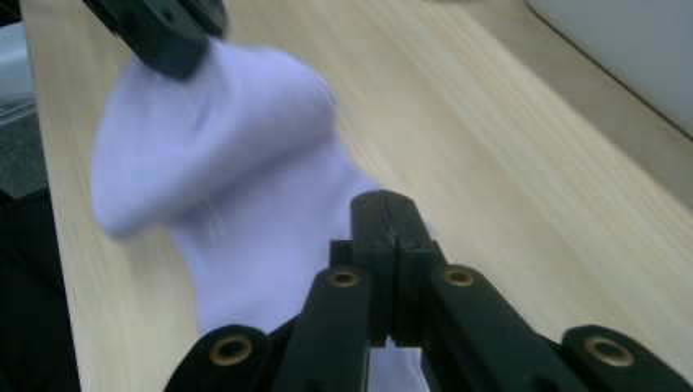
(1) depth from camera for the sock at pixel 245,188
Solution: Somewhere near 152 millimetres.
(2) Distance of the surface at 430,304 from the lens?
Solution: The depth is 67 millimetres.
(3) Find the distance between the surface at 69,332 and the camera.
Solution: Depth: 225 millimetres.
(4) How far does the surface at 345,123 lie from the point of view of this shot?
Solution: Roughly 174 millimetres from the viewpoint.
(5) What's the z-distance of the surface at 25,126 from the camera?
Solution: Estimated at 982 millimetres.
(6) What's the camera depth reading for the surface at 433,152?
Solution: 164 millimetres or so.
